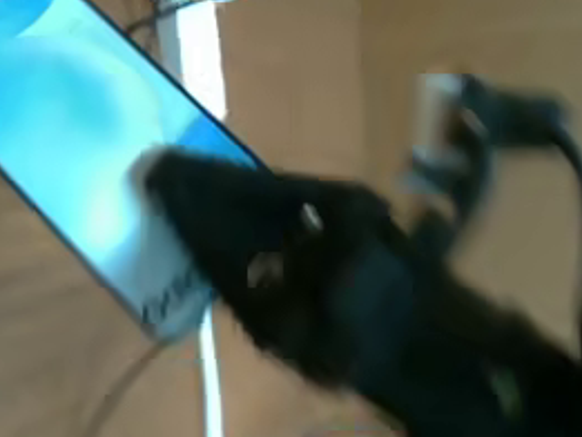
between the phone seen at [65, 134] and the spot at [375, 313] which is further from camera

The phone seen at [65, 134] is the farther one.

